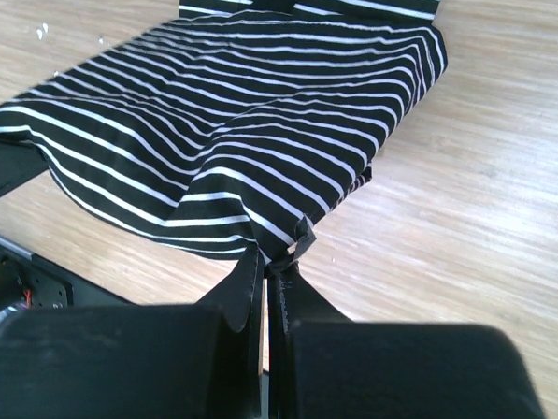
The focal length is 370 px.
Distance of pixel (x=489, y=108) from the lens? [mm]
210 millimetres
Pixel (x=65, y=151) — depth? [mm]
160 millimetres
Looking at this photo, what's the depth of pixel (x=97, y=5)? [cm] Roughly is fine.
29 centimetres
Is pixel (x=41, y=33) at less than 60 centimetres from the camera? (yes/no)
yes
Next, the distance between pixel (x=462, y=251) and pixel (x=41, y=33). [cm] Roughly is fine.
39 centimetres
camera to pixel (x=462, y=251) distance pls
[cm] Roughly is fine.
25 centimetres
